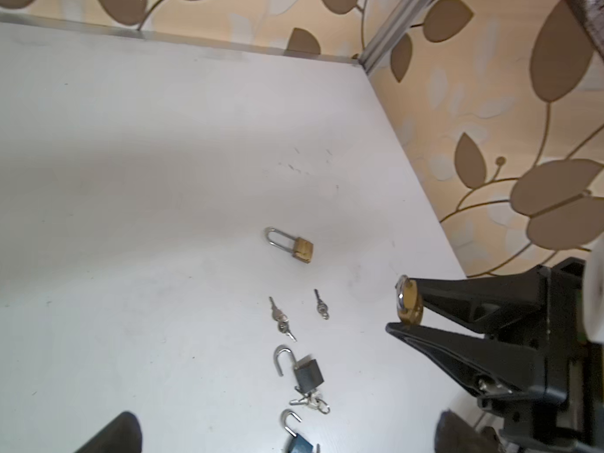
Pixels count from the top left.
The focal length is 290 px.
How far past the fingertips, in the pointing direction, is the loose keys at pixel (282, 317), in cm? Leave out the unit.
25.0
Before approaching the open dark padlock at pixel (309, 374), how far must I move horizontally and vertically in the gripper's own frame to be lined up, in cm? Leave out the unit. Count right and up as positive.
(2.7, -19.3)
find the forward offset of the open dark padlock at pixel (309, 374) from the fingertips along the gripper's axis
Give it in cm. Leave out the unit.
20.5
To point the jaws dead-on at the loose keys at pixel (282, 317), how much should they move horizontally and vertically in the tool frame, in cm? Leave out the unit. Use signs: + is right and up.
(-0.5, -14.5)
